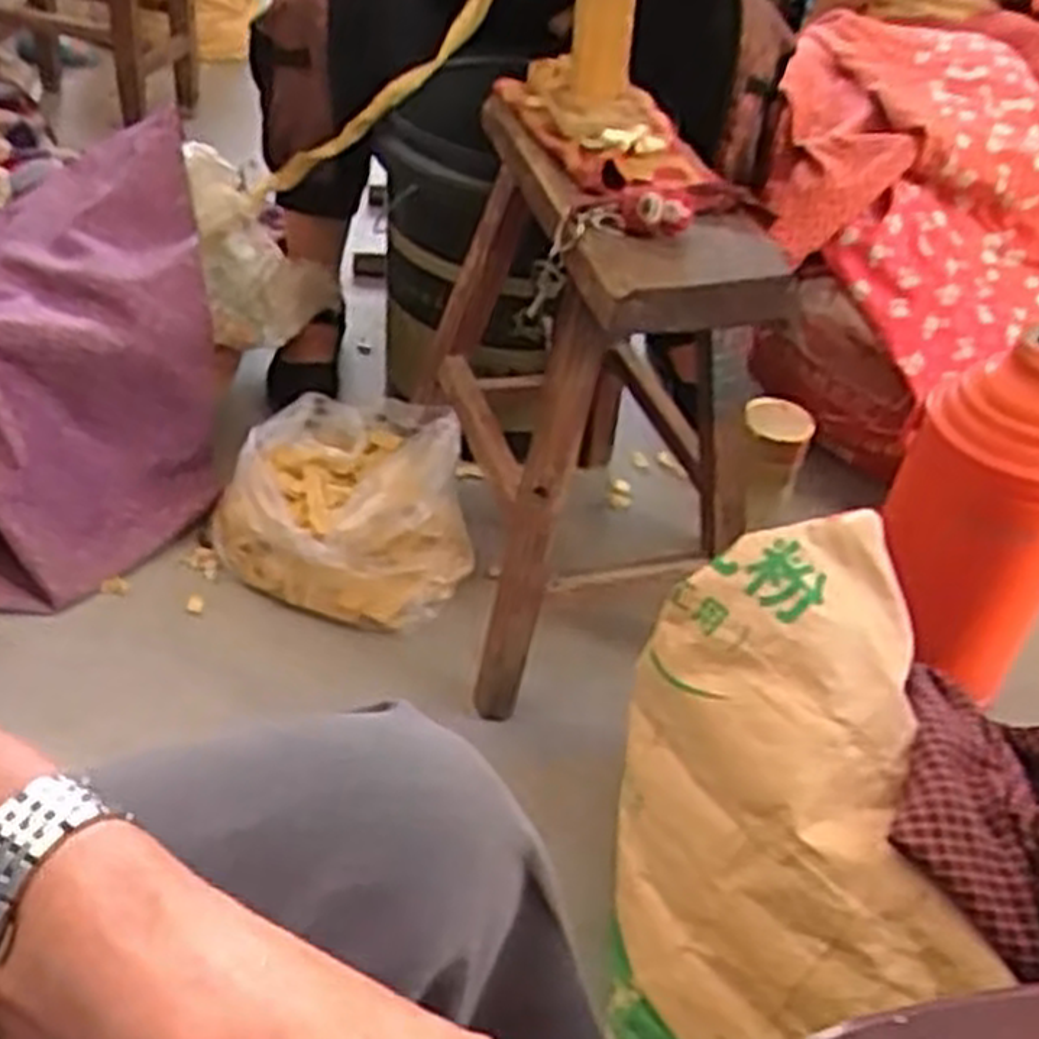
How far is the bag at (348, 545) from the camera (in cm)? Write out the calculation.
Edge pixels: (210, 540), (471, 540)
Actual span ≈ 26.3 cm
Span in the image = 471 − 210 = 261 px
Focal length ≈ 1160 px
Depth = focal length × actual span / span in the image = 1160 × 26.3 / 261 = 116.9 cm
